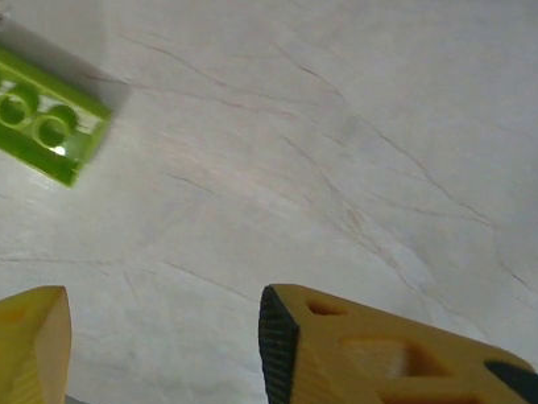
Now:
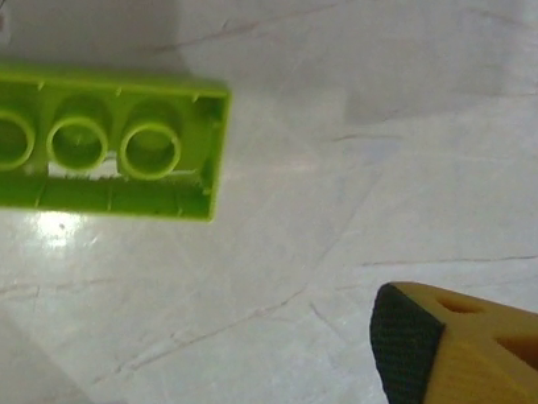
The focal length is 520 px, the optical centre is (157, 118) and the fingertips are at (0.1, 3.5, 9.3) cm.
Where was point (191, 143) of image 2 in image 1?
[75, 139]
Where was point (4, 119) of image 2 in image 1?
out of view
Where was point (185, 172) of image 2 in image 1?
[67, 153]
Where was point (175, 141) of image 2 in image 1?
[66, 133]
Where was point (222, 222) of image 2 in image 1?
[84, 194]
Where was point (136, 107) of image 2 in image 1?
[53, 104]
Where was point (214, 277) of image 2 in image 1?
[70, 225]
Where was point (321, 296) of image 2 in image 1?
[132, 269]
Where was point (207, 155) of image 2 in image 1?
[82, 150]
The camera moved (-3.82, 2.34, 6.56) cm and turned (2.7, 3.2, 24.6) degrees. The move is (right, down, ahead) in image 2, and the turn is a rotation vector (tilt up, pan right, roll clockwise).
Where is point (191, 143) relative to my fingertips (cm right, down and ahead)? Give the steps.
In image 1: (75, 139)
Lens distortion: small
With the camera's turn undone = (75, 139) rotated by (-2.7, -3.2, -24.6) degrees = (67, 202)
Disparity in x = 67 - 191 = -124 px
Pixels from centre = 67 - 157 = -90 px
Depth = (focal length * move right - pixels from centre * move ahead) / disparity = (520 * (-3.82) - (-90) * 6.56) / (-124) = (-1986.4 - (-590.4)) / (-124) = -1396 / (-124) = 11.3 cm
Right of the camera = (x - centre x) * depth / focal length = (191 - 157) * 11.3 / 520 = 0.7 cm
Down from the camera = (y - centre y) * depth / focal length = (143 - 118) * 11.3 / 520 = 0.5 cm
From the fingertips = (right, down, depth) - fingertips = (0.7, 0.5, 11.3) - (0.1, 3.5, 9.3) = (0.6, -3.0, 2.0) cm
Would closing now pinch that exact spot? no
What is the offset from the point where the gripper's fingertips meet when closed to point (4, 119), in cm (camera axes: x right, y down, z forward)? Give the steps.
In image 1: out of view, so can't triangulate
Depth by eye ≈ 11.3 cm
Right of the camera = (x - centre x) * depth / focal length = (4 - 157) * 11.3 / 520 = -3.3 cm
Down from the camera = (y - centre y) * depth / focal length = (119 - 118) * 11.3 / 520 = 0.0 cm
From the fingertips = (right, down, depth) - fingertips = (-3.3, 0.0, 11.3) - (0.1, 3.5, 9.3) = (-3.4, -3.5, 2.0) cm
Would closing now pinch that exact spot? no
